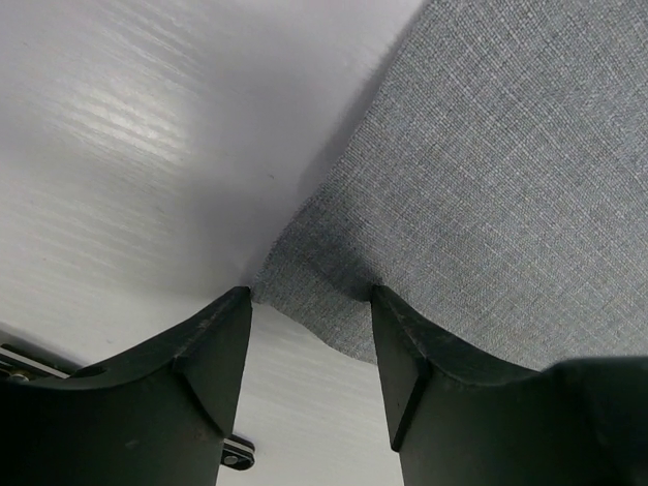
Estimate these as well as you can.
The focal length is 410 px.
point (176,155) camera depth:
4.9 inches.
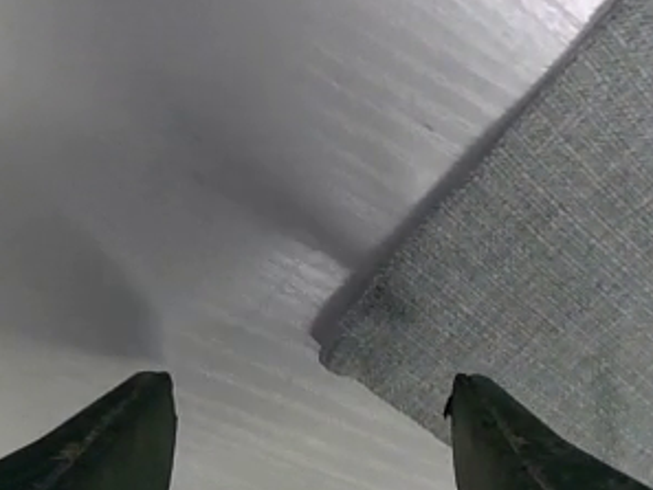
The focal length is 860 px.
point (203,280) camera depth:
5.9 inches.
